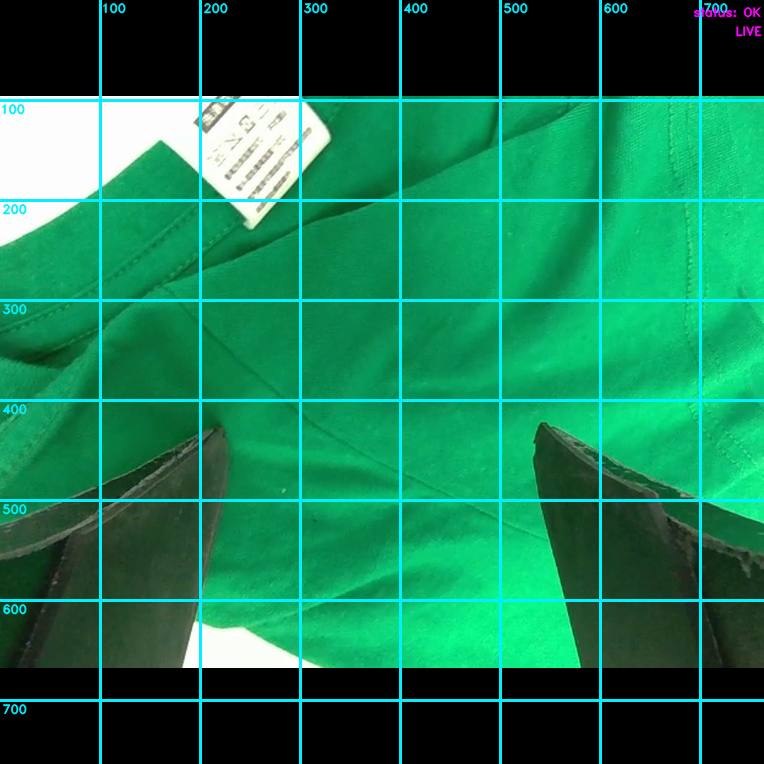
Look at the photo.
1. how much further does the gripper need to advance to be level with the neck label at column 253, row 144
about 1.6 inches
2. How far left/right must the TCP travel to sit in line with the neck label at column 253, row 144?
left by 1.2 inches
